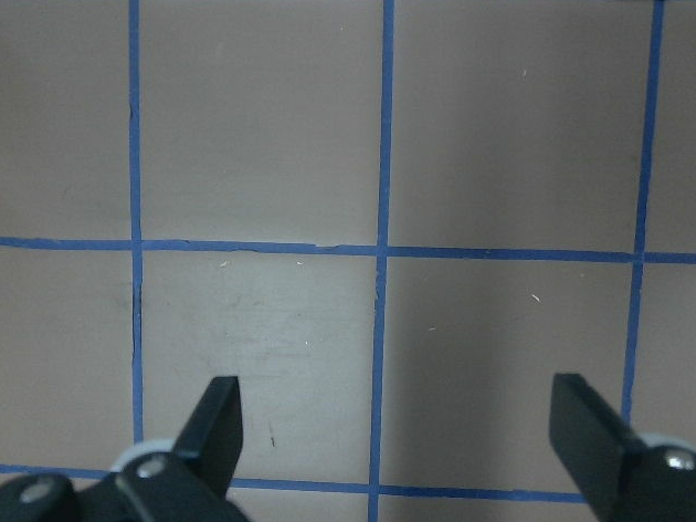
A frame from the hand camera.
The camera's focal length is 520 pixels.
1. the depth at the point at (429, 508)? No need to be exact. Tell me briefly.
Roughly 517mm from the viewpoint.
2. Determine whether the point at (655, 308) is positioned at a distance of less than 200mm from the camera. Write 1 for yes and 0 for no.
0
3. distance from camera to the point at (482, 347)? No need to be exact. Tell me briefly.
497mm or so.
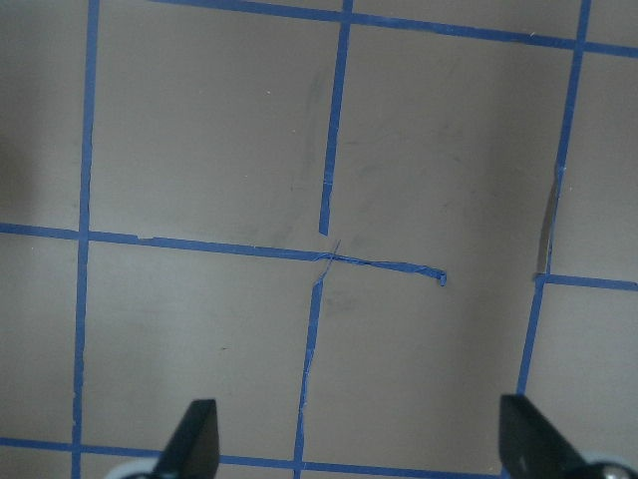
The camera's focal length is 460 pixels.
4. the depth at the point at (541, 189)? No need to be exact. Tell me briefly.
Roughly 482mm from the viewpoint.
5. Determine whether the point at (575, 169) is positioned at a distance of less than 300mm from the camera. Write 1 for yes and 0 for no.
0
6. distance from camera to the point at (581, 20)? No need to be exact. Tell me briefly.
457mm or so.
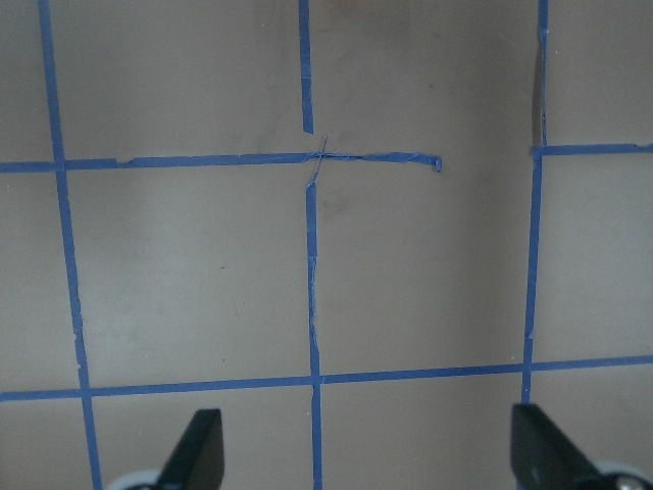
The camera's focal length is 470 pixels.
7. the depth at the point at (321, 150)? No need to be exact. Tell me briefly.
Roughly 478mm from the viewpoint.
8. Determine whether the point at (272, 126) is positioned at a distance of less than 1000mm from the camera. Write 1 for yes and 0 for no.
1
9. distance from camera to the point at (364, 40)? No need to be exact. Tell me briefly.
462mm or so.
